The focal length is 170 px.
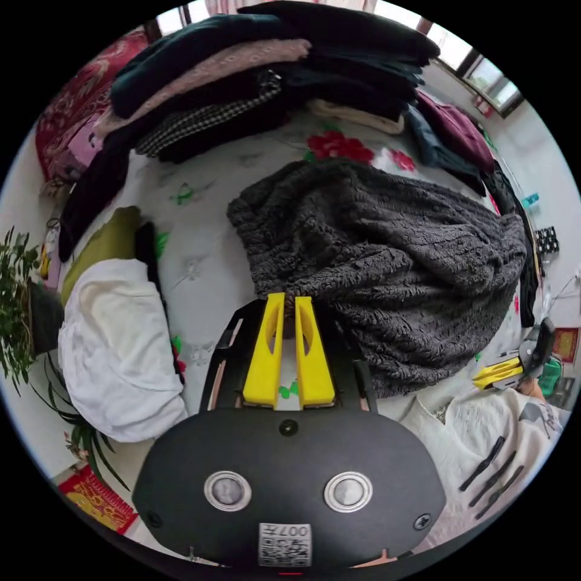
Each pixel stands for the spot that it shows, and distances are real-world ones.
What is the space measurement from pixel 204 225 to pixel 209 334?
22.0 cm

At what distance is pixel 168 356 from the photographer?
0.223 metres

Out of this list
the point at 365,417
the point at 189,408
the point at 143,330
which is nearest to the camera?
the point at 365,417

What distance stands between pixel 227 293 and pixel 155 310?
133 mm

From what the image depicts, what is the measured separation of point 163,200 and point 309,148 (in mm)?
382

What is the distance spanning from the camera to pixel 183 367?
0.287 metres

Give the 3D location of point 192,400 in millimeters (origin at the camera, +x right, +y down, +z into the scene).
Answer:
(-210, 221, 280)

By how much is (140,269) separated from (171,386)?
7.99 inches

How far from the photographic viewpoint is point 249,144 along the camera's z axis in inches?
12.83

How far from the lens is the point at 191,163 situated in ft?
1.031

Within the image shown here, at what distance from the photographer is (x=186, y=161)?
314 millimetres

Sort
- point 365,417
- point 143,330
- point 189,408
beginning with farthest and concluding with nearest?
point 189,408 → point 143,330 → point 365,417

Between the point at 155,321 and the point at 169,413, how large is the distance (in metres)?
0.153

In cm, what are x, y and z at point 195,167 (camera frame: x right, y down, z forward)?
(-24.3, -31.8, 31.4)

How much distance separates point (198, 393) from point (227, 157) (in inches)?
21.30

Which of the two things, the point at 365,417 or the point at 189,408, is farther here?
the point at 189,408

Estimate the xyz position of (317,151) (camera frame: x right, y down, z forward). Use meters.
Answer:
(0.061, -0.357, 0.333)

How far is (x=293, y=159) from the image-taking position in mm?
329

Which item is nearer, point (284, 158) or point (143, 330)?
point (143, 330)

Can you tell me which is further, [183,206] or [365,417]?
[183,206]

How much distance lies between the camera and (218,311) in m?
0.299

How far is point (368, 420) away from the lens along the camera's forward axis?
4.6cm

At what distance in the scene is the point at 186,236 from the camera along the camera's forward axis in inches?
11.93
